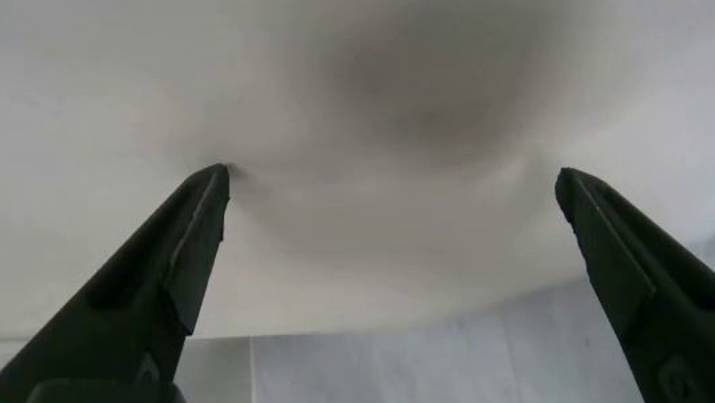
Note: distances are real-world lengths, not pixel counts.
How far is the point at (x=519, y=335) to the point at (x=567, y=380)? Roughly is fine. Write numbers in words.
nine centimetres

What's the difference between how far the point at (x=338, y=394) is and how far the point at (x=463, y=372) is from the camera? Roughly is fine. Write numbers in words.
thirteen centimetres

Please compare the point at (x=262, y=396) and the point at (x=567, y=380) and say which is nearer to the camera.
the point at (x=567, y=380)

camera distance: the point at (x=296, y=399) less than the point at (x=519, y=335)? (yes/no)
no

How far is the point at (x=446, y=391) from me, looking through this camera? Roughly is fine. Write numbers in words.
seventy-four centimetres

